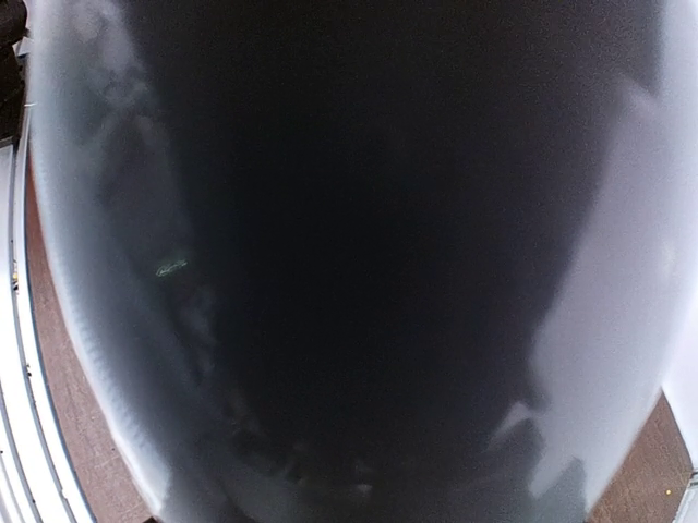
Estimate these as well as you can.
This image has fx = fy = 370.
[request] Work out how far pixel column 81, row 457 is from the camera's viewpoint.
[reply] About 7.6 in.
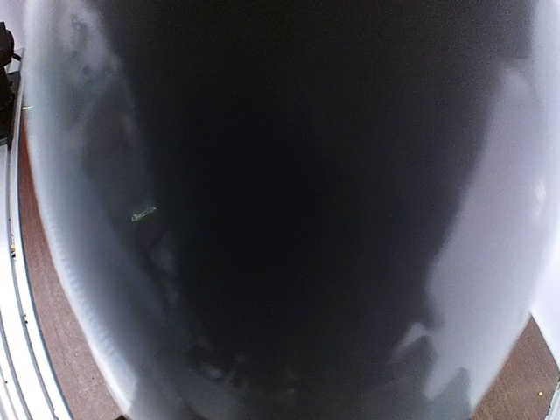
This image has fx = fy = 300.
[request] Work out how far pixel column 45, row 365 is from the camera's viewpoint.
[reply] About 7.6 in.
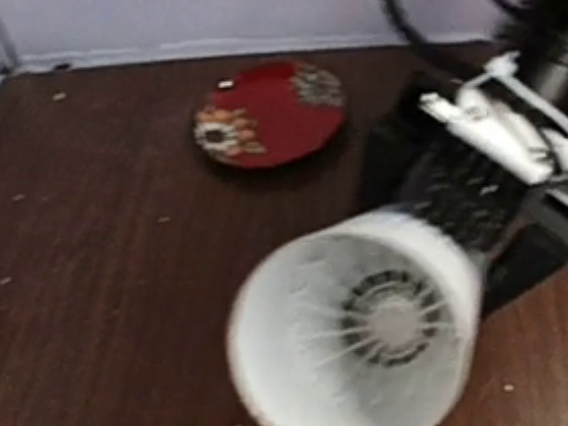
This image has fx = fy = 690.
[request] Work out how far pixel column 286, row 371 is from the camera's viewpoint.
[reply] About 7.9 in.
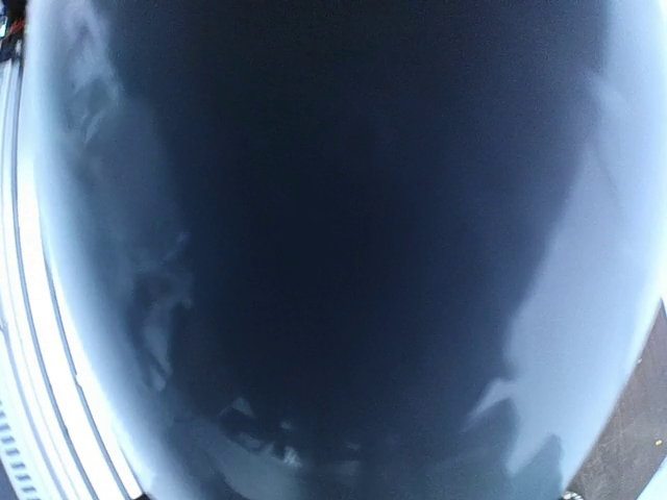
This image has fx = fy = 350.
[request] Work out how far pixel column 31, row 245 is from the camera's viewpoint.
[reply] About 8.8 in.
